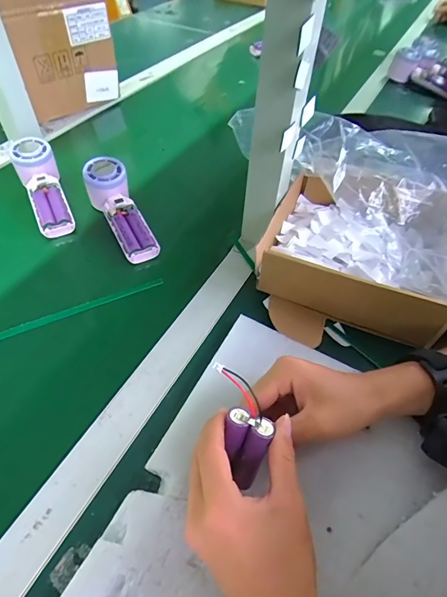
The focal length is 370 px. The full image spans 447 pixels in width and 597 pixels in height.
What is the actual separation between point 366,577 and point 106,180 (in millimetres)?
492

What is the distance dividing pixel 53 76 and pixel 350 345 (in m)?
0.644

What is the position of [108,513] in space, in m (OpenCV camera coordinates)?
(-0.092, 0.171, 0.294)

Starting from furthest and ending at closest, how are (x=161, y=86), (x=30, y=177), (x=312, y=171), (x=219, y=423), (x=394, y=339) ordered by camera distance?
(x=161, y=86) → (x=30, y=177) → (x=312, y=171) → (x=394, y=339) → (x=219, y=423)

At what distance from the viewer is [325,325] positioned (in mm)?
413

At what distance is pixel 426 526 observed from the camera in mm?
271

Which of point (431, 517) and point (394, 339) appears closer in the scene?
point (431, 517)

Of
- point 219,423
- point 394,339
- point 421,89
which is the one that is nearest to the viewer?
point 219,423

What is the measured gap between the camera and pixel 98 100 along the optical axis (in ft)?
2.282

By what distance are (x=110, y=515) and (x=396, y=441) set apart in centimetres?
25.0

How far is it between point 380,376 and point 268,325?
0.121 m

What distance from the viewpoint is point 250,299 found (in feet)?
1.372

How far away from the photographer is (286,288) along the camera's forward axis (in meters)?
0.412

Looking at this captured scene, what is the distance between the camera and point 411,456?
1.054 ft

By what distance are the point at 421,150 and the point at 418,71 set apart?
60.9cm

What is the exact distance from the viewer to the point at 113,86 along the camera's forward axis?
27.41 inches

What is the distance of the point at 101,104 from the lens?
2.309 feet

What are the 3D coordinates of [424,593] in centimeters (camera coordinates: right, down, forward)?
(13.7, 20.1, 25.1)

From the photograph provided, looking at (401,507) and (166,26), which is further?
(166,26)

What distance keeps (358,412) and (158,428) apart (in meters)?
0.176

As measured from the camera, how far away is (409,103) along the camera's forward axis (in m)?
0.825

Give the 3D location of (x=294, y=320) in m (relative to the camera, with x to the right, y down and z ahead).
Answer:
(0.083, 0.025, 0.433)

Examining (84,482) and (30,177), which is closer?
(84,482)
